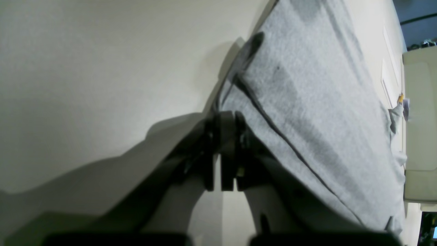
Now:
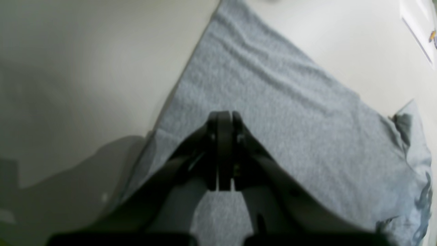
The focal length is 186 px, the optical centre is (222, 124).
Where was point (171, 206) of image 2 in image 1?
on the gripper
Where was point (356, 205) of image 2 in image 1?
out of view
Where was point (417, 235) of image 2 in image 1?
out of view
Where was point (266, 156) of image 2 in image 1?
on the gripper
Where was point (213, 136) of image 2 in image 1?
on the gripper
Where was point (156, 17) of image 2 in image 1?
out of view
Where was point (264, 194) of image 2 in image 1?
on the gripper
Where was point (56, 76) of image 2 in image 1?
out of view
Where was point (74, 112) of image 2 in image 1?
out of view
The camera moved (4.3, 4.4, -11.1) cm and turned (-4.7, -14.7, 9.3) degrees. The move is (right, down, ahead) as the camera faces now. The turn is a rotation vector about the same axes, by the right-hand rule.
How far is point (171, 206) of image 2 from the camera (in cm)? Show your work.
In image 1: it moves with the camera, so can't triangulate
Estimated depth ≈ 6.3 cm
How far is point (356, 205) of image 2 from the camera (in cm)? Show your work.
In image 1: out of view, so can't triangulate
Estimated depth ≈ 31.1 cm
